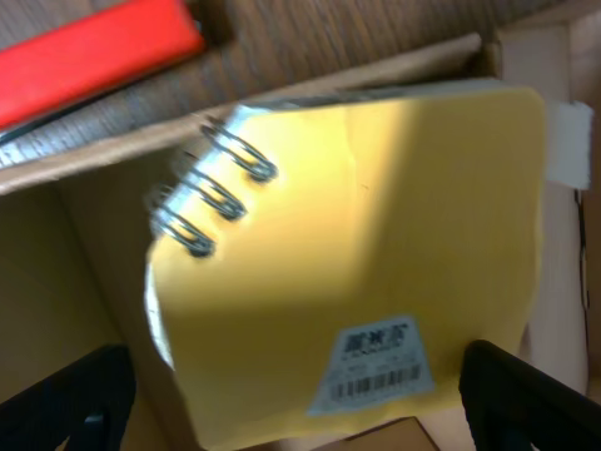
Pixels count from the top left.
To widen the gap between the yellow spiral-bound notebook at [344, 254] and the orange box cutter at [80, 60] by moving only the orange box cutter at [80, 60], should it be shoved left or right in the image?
left
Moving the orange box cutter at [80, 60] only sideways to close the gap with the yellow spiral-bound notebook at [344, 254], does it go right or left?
right
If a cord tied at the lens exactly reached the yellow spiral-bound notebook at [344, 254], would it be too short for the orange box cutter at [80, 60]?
yes
